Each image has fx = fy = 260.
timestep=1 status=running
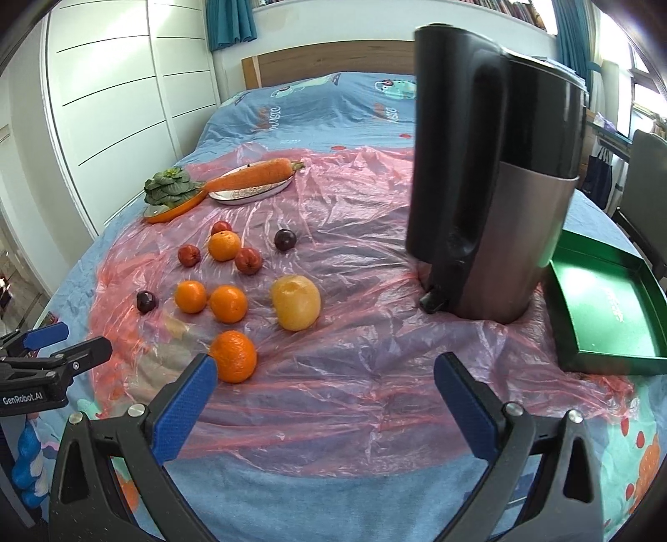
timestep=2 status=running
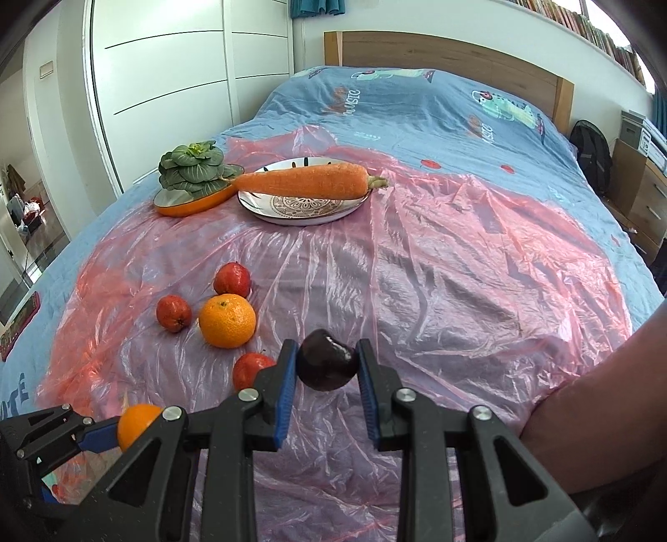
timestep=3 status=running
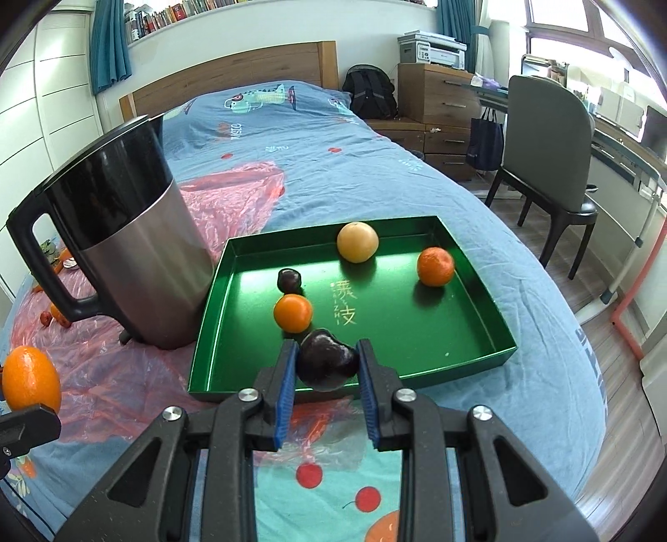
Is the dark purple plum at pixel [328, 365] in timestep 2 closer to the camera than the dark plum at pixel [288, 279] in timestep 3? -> Yep.
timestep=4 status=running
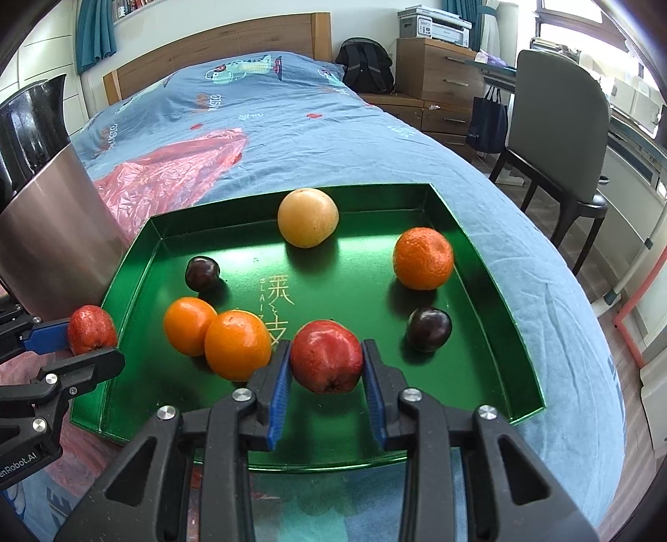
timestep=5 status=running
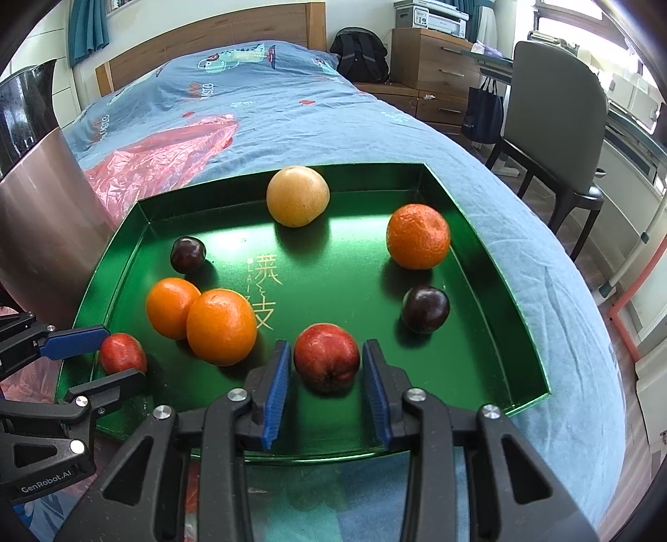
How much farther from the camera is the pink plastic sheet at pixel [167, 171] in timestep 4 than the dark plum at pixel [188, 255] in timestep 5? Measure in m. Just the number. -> 0.189
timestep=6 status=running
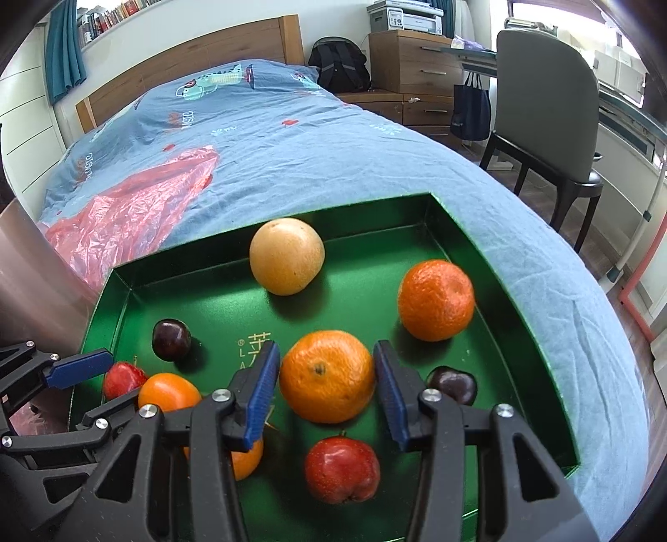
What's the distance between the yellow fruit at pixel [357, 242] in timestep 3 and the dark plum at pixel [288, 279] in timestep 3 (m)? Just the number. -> 0.092
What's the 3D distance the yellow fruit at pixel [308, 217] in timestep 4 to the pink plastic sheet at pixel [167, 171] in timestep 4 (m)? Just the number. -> 0.337
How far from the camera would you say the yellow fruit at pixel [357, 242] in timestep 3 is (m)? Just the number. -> 0.301
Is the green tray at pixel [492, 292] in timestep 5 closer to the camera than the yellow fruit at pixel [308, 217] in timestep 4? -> Yep.
